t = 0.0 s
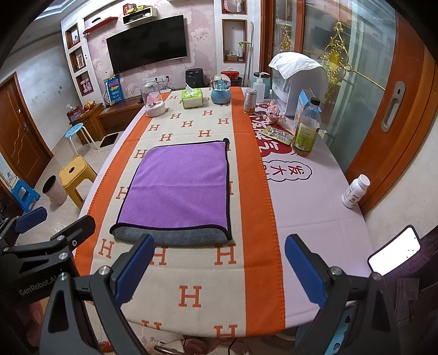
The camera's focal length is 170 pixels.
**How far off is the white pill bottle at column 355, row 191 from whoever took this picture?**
0.34 m

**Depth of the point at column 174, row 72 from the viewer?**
1.81 m

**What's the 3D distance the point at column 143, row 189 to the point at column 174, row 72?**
2.11 m

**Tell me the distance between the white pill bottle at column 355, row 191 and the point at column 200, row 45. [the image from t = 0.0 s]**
2.23 m

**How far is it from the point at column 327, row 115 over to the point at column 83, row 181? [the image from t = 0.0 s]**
2.30 m

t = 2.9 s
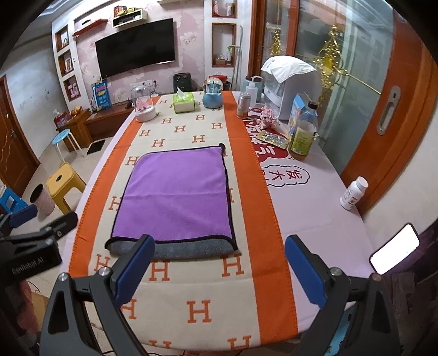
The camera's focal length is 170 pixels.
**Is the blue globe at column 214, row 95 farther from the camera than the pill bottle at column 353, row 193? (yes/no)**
yes

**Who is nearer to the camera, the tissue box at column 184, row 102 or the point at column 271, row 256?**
the point at column 271, row 256

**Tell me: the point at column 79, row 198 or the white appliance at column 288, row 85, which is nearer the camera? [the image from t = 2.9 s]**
the white appliance at column 288, row 85

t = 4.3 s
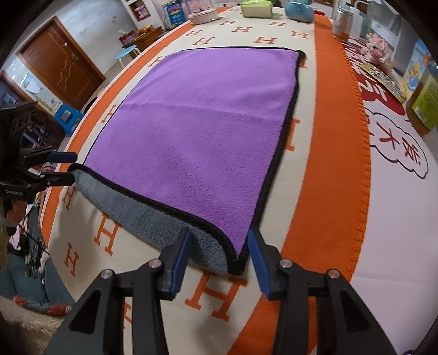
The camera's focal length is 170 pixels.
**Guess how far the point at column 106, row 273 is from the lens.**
0.06 m

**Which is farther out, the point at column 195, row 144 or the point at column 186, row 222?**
the point at column 195, row 144

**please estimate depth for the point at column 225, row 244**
0.12 m

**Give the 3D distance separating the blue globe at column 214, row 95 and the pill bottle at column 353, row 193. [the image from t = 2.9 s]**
0.69 m

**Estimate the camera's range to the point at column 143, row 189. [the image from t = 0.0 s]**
0.44 m

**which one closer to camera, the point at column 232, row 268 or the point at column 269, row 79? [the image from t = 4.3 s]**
the point at column 232, row 268

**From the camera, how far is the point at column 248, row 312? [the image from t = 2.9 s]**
0.25 m

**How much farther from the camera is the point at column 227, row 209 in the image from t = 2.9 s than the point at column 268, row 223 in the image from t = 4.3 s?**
0.25 m

